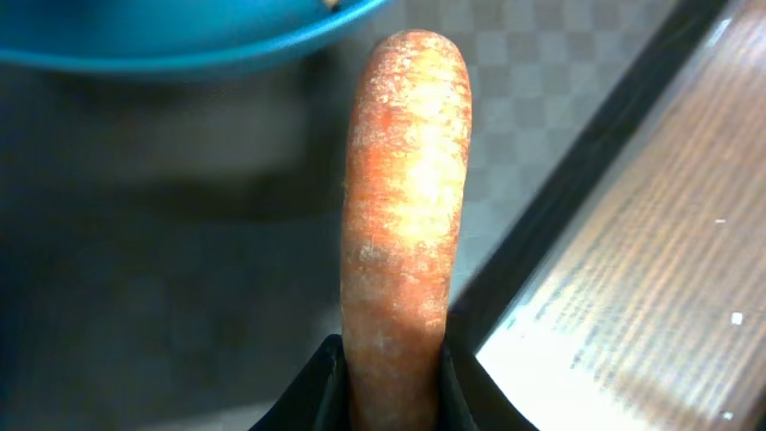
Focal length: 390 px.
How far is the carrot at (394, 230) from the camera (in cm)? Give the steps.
Real size ≈ 2.4 cm
Opposite edges: (343, 225), (457, 237)
Size in pixels = sqrt((457 - 343)^2 + (237 - 225)^2) = 115 px
Distance = focal length * real size / size in pixels = 390 * 2.4 / 115 = 8.1 cm
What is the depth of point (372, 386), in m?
0.081
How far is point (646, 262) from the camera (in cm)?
15.6
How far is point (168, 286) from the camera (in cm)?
12.2
